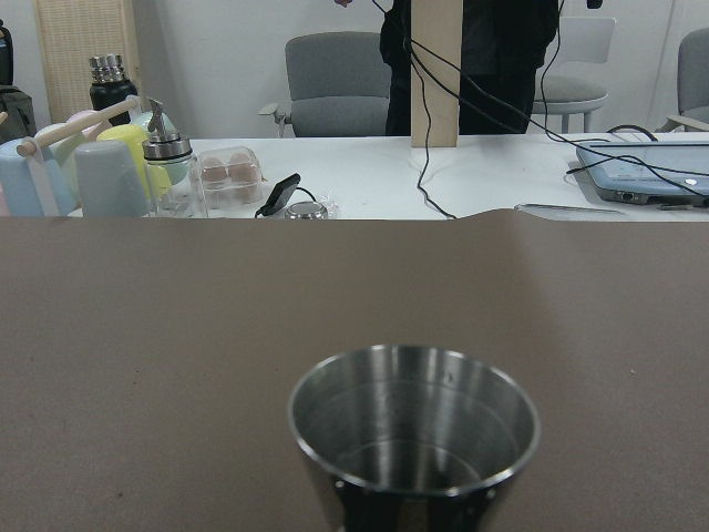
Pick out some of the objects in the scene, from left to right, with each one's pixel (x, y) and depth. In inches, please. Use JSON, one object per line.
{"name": "black thermos bottle", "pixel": [110, 85], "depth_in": 31.2}
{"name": "glass dispenser bottle", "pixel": [176, 190], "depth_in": 22.4}
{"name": "round metal lid", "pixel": [177, 147], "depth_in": 22.1}
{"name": "clear plastic egg carton", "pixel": [232, 177], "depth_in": 32.0}
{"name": "small black device", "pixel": [284, 190], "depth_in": 29.3}
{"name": "round metal lid", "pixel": [309, 210], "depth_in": 26.3}
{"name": "gray office chair", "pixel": [339, 83], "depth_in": 82.4}
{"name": "wooden post", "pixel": [437, 24], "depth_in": 37.2}
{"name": "gray office chair", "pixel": [583, 39], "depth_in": 67.2}
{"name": "silver laptop", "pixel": [627, 182], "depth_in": 29.9}
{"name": "gray office chair", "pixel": [692, 77], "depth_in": 66.4}

